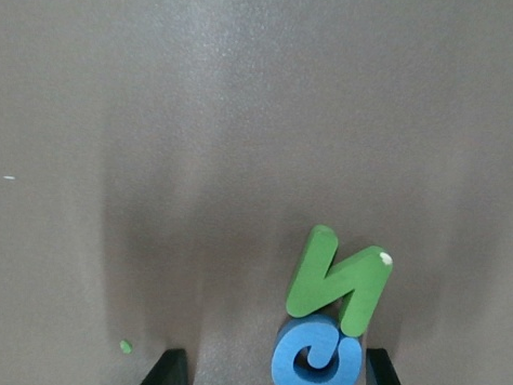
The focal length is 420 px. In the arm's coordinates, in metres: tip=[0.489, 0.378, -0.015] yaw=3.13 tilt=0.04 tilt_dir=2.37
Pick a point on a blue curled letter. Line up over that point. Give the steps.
Blue curled letter: at (317, 368)
Spot straight below the gripper: (275, 364)
Offset right in the picture ≈ 0.015 m
Offset up in the picture ≈ 0.005 m
Picture right, in the arm's axes = (cos(yaw), sin(yaw)) = (cos(3.13), sin(3.13)) = (-1.000, 0.012)
Picture up, in the arm's axes = (-sin(yaw), cos(yaw)) = (-0.012, -1.000)
Move = offset right × picture right + offset up × picture up = 0.015 × (-1.000, 0.012) + 0.005 × (-0.012, -1.000) = (-0.015, -0.005) m
New position = tip + move = (0.489, 0.378) + (-0.015, -0.005) = (0.474, 0.373) m
Length of the move = √((-0.015)² + (-0.005)²) = 0.016 m
Lined up already (within 0.02 m)? 0.016 < 0.02, so yes
